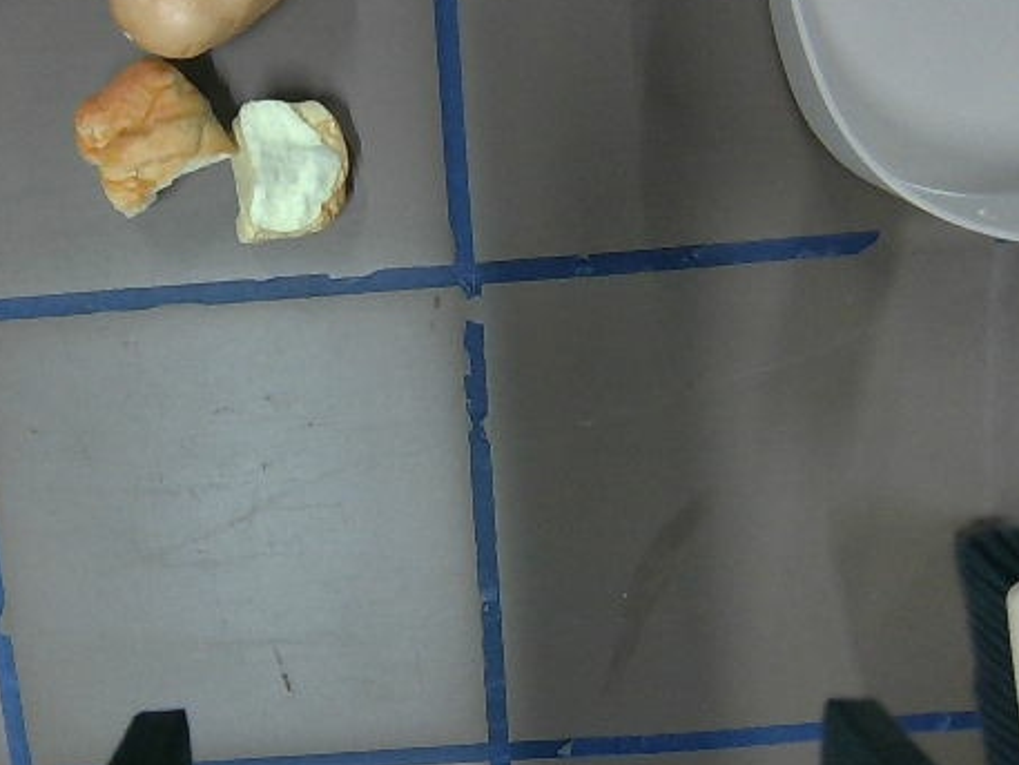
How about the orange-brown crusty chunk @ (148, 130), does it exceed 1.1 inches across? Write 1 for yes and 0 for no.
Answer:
1
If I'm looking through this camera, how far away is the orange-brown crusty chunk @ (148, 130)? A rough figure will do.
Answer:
42 centimetres
